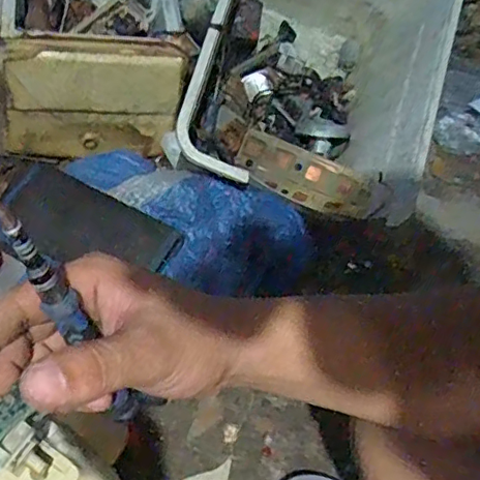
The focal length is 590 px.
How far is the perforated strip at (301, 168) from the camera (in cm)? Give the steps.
Edges: (238, 148), (378, 208)
True size: about 21.9 cm
Size in pixels = sqrt((378 - 238)^2 + (208 - 148)^2) = 152 px
Depth = focal length * true size / size in pixels = 590 * 21.9 / 152 = 85.0 cm
